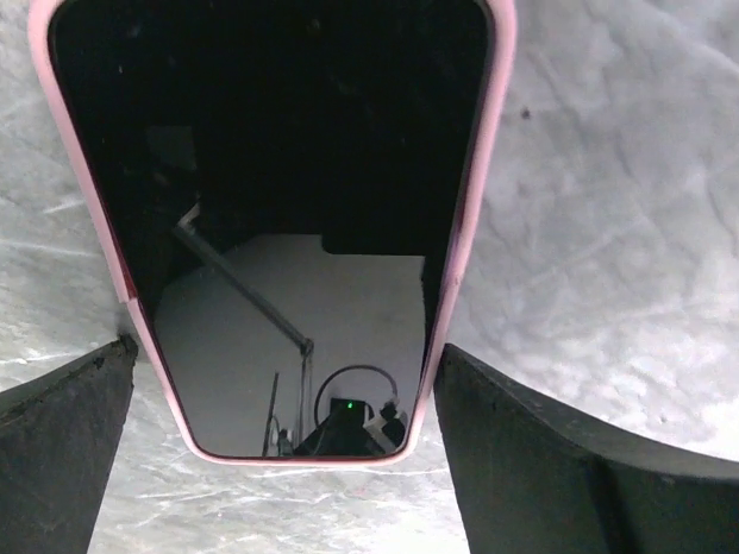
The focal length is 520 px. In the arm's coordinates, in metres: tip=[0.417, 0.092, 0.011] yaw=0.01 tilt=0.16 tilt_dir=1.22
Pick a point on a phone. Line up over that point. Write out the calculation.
Phone: pixel (277, 127)
Spot straight below the gripper: (282, 348)
Error right in the picture ≈ 0.001 m
Error up in the picture ≈ 0.072 m
Picture right, in the arm's axes = (cos(yaw), sin(yaw)) = (cos(0.01), sin(0.01)) = (1.000, 0.010)
Picture up, in the arm's axes = (-sin(yaw), cos(yaw)) = (-0.010, 1.000)
Move = error right × picture right + error up × picture up = 0.001 × (1.000, 0.010) + 0.072 × (-0.010, 1.000) = (0.000, 0.072) m
Goal = tip + move = (0.417, 0.092) + (0.000, 0.072) = (0.417, 0.164) m
Length of the move = √(0.000² + 0.072²) = 0.072 m
Lined up to begin with (within 0.02 m)? 0.072 ≥ 0.02, so no
